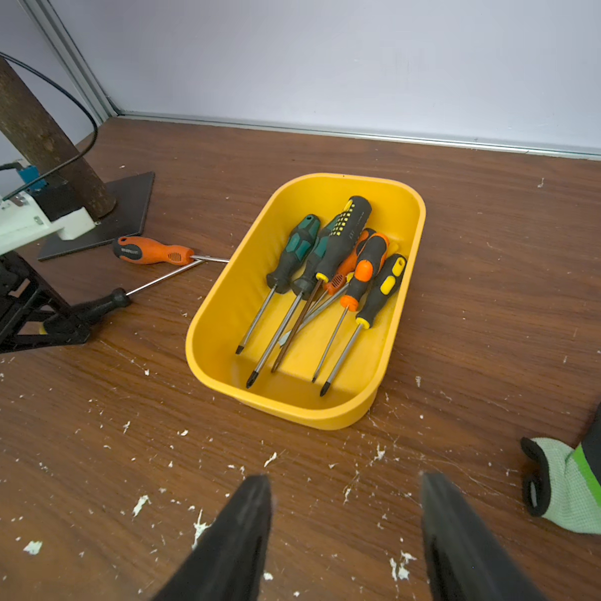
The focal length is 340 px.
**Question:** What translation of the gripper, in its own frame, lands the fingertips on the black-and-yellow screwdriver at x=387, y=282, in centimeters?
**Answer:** 4.9 right / 4.7 down / 25.1 forward

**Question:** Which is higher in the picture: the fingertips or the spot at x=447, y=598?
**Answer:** the fingertips

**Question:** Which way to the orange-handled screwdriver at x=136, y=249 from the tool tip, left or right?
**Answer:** left

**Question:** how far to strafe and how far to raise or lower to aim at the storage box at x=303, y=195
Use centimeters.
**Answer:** 4.0 left / 1.8 up

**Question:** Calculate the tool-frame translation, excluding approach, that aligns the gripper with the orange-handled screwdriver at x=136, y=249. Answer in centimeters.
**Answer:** 24.8 left / 4.2 down

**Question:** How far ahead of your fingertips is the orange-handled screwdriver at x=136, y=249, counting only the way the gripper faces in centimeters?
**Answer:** 33.4

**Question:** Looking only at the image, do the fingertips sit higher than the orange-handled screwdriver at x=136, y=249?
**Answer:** no

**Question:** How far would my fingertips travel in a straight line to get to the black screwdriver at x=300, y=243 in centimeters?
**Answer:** 30.6

